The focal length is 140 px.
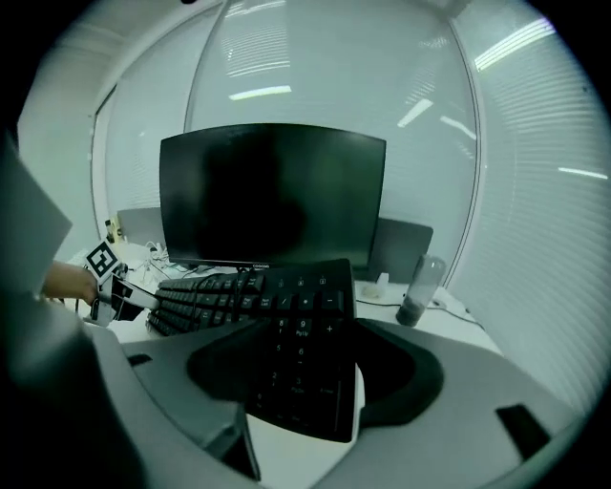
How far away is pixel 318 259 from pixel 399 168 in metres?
0.42

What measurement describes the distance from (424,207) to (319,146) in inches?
17.44

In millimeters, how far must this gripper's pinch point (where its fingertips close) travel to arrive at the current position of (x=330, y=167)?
327

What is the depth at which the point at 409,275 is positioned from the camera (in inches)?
19.40

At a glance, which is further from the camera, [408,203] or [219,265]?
[408,203]

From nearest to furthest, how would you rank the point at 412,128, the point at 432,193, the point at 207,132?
the point at 207,132 → the point at 412,128 → the point at 432,193

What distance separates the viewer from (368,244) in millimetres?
388

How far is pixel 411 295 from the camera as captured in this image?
12.84 inches

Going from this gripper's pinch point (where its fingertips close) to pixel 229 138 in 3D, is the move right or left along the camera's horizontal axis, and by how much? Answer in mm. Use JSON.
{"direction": "left", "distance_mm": 179}

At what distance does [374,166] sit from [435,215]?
358 mm

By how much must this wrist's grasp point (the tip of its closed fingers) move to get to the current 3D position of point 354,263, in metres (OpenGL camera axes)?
(0.143, 0.004, -0.296)

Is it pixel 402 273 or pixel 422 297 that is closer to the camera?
pixel 422 297

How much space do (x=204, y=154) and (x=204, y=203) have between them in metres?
0.13

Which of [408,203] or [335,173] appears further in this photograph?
[408,203]

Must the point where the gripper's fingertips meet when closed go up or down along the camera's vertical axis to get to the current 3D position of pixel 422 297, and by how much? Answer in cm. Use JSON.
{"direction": "down", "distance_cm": 7.9}

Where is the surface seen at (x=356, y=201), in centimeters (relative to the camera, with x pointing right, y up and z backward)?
(12.5, 11.5, -34.9)

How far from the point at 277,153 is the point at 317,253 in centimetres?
26.9

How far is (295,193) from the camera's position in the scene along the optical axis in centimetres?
33.2

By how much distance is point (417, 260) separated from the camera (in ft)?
1.53

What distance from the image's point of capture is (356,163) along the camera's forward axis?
0.32 meters

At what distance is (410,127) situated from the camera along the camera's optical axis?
0.35 meters

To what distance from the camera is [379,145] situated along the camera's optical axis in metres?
0.30

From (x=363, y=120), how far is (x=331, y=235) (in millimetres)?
409

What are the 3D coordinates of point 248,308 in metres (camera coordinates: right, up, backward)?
(-0.045, -0.048, -0.102)

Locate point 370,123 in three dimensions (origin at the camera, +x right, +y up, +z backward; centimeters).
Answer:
(21.2, 40.9, -37.4)

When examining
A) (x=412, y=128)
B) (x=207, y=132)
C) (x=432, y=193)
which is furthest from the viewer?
(x=432, y=193)

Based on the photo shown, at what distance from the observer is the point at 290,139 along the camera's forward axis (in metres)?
0.29
